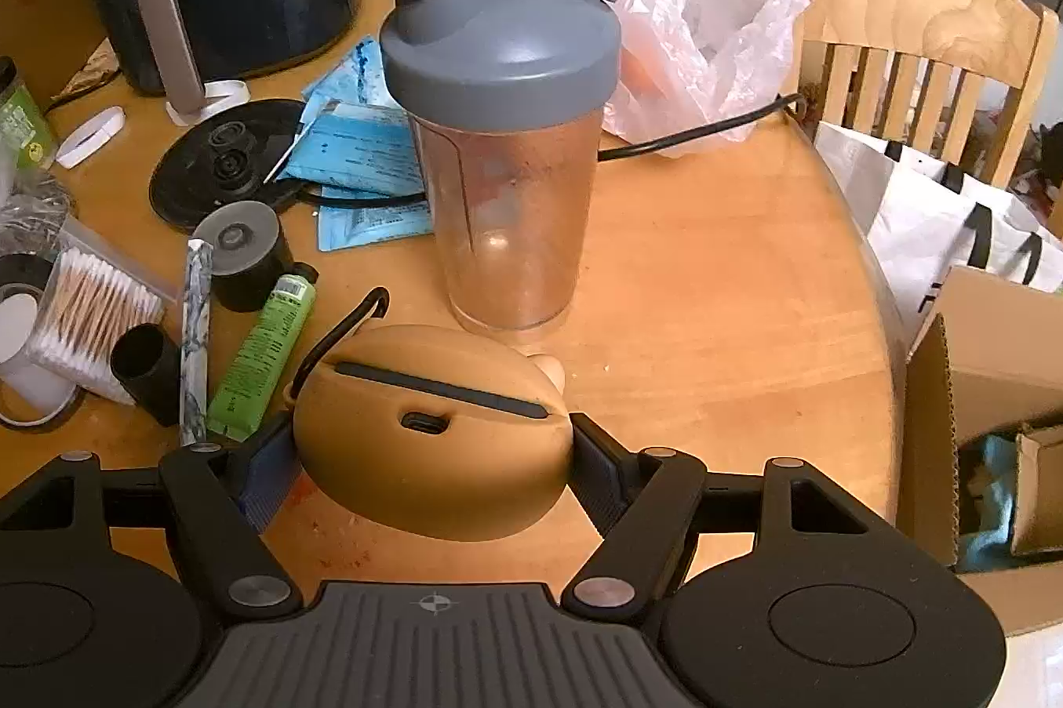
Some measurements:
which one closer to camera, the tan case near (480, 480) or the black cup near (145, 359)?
tan case
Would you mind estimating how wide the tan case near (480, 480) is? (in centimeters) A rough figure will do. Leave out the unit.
6
